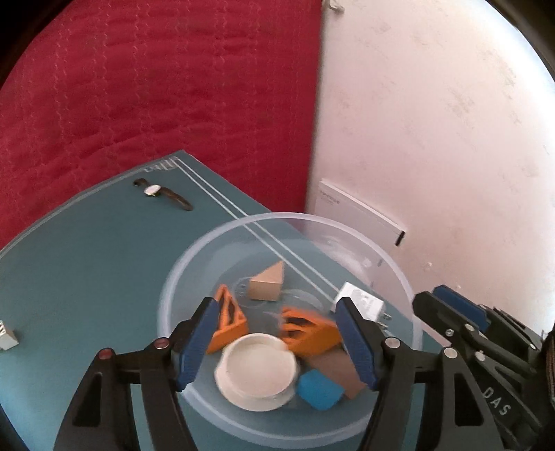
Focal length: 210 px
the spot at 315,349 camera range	6 inches
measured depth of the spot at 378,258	8 inches
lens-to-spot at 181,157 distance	17 inches
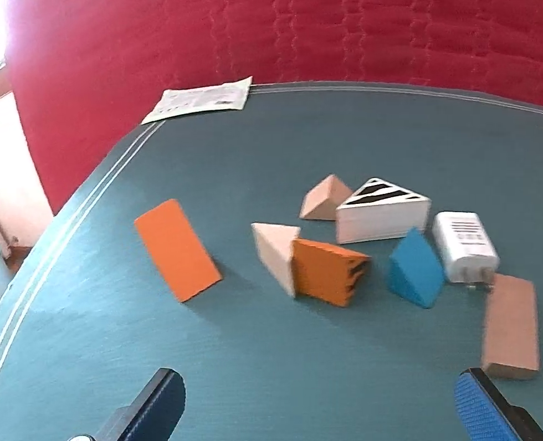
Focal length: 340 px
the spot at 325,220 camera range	9 inches
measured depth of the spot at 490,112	15 inches
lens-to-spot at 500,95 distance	17 inches
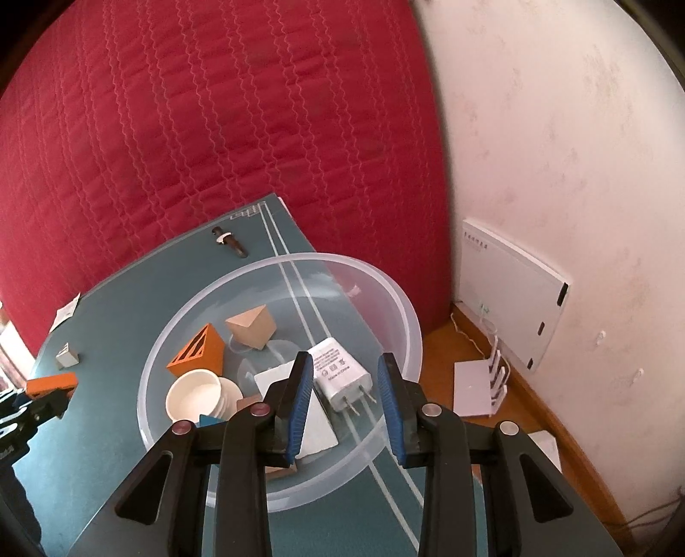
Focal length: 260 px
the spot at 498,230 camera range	25 inches
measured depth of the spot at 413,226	30 inches
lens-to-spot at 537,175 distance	17 inches
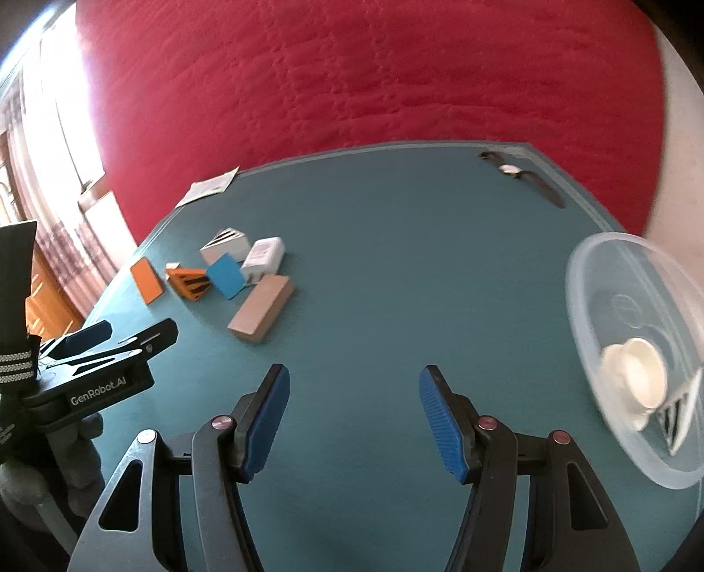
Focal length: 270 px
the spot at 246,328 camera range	8 inches
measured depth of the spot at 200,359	8 inches
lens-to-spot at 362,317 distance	8 inches
